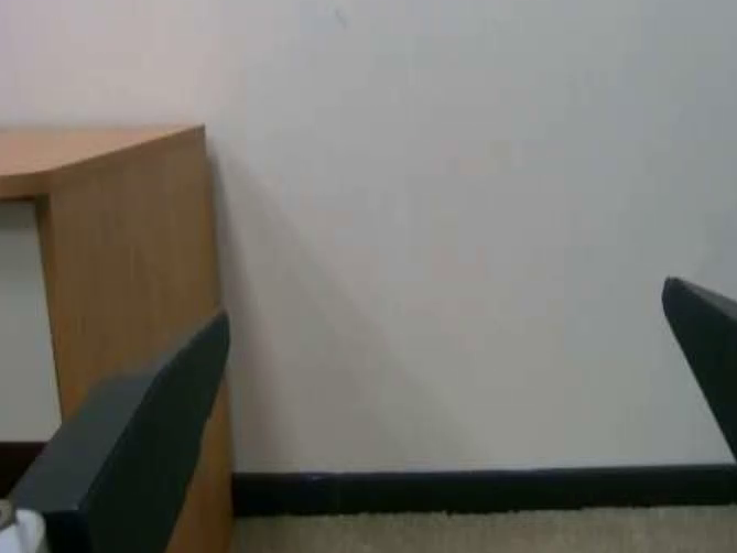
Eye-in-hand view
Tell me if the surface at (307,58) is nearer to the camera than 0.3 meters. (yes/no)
no
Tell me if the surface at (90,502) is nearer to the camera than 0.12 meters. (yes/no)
yes
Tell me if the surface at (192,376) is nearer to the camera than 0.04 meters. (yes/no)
no
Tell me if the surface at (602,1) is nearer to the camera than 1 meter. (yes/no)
yes
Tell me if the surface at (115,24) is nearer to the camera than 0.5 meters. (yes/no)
no
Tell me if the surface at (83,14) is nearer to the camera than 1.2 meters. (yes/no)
yes
